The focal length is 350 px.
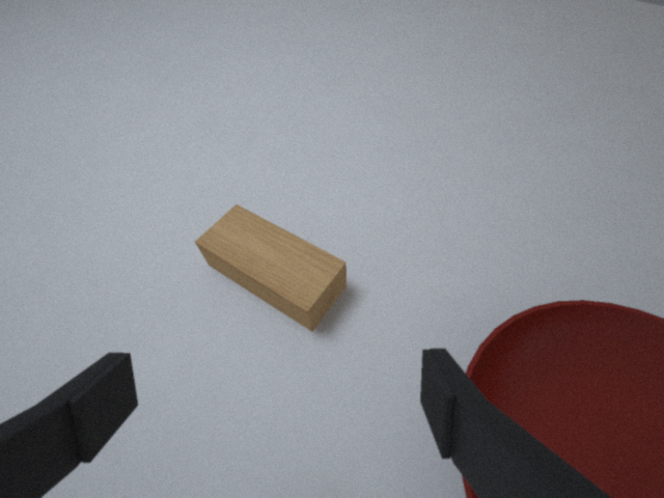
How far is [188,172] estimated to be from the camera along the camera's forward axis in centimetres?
36.9

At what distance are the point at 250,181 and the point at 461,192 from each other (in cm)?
21.0

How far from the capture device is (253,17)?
605 mm

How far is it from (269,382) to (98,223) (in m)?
0.235

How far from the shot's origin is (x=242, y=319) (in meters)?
0.266

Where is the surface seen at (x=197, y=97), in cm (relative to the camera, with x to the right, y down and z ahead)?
(-17.8, -20.1, 45.8)

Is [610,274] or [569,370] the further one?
[610,274]

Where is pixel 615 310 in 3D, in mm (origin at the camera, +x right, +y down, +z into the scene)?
(176, 38, 215)

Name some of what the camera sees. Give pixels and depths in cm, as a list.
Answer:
- bowl (583, 389): 22.0 cm
- block (274, 265): 25.2 cm

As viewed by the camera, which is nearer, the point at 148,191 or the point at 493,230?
the point at 493,230

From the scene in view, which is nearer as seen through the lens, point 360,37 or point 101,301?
point 101,301

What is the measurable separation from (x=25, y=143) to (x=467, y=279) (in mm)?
517

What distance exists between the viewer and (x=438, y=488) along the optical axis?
0.197m

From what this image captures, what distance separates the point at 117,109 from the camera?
45.0 cm

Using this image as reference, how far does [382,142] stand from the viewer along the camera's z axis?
0.383m

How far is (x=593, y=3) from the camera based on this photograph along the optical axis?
0.570 metres

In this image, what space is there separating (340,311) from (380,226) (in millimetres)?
91

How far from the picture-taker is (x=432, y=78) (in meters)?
0.458
